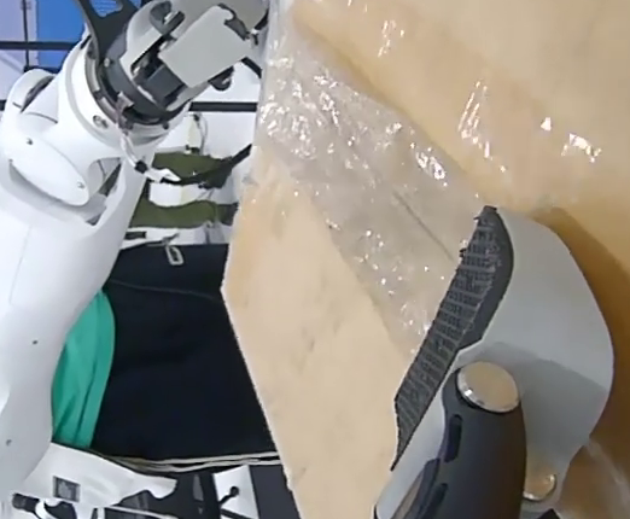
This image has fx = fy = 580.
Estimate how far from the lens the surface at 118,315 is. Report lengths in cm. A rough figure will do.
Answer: 84 cm.
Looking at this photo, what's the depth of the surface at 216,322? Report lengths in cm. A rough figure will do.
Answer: 89 cm.
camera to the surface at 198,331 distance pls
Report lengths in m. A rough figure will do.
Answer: 0.87 m.
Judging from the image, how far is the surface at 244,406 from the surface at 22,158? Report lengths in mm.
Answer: 585 mm.
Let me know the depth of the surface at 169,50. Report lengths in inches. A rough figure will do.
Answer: 10 in.
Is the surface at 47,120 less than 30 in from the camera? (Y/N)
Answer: Y.
